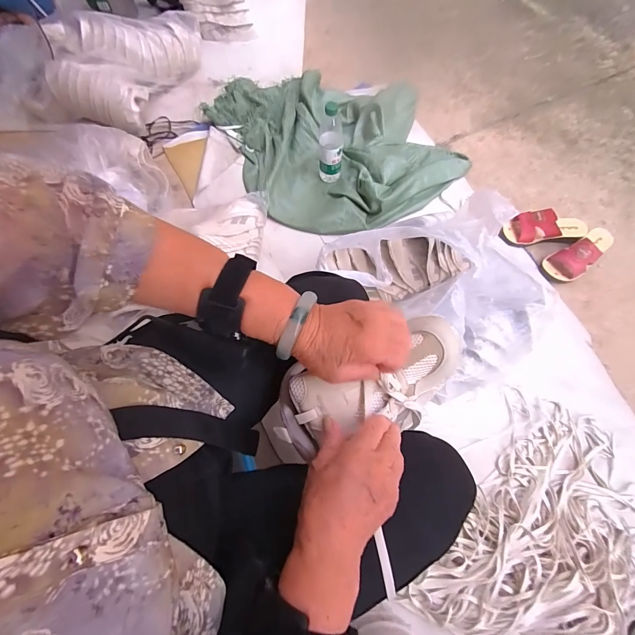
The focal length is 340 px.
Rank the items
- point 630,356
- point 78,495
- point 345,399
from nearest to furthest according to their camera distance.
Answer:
point 78,495 → point 345,399 → point 630,356

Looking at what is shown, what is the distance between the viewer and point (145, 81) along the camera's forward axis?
1062 millimetres

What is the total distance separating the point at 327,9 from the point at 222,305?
1888 mm

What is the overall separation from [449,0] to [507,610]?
2063 millimetres

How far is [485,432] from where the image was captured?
0.77 m

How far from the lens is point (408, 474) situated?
1.249ft

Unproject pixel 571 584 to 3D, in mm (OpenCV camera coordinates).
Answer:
(469, 492, 632)

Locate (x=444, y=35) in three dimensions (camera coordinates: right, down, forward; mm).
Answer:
(520, -1152, 1399)

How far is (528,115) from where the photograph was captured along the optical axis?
45.66 inches

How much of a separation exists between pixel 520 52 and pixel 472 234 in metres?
1.28

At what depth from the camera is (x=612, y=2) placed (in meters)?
1.39

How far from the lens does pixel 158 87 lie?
1.11 meters

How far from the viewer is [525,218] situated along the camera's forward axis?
931mm

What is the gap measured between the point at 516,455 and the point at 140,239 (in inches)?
32.77

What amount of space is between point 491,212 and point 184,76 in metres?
1.15

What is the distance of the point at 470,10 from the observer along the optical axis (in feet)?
4.72

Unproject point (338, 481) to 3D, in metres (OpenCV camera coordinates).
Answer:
(0.017, 0.130, 0.270)

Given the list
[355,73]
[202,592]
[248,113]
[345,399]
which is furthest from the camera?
[355,73]

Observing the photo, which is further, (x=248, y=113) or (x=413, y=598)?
(x=248, y=113)

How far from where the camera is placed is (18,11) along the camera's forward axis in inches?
40.98

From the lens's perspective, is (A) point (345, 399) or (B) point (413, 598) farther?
(B) point (413, 598)

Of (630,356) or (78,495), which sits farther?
(630,356)

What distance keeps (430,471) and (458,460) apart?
32 millimetres
